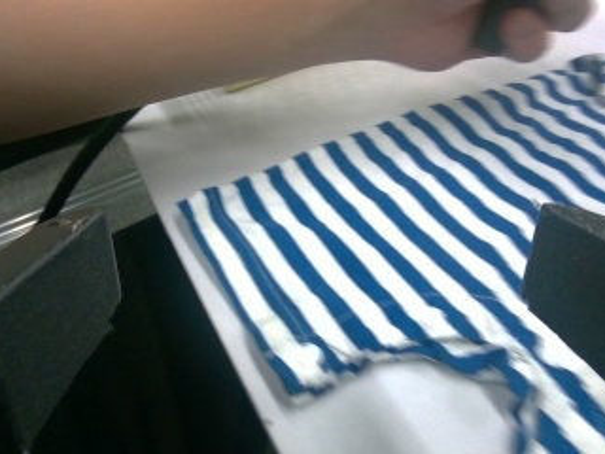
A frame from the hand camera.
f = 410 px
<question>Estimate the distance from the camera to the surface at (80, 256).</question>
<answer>Maybe 7.5 cm.</answer>
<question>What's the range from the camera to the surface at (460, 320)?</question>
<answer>15.9 cm, roughly.</answer>
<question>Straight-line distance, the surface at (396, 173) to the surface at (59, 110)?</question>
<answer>That's roughly 18.4 cm.</answer>
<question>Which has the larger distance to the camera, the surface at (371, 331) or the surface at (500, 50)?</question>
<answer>The surface at (500, 50), it's more distant.</answer>
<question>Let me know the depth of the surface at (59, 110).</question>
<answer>Roughly 21.5 cm.</answer>
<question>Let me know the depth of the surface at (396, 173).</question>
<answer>The surface at (396, 173) sits about 22.4 cm away.</answer>
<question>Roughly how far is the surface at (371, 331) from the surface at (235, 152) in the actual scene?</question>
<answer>roughly 14.2 cm</answer>
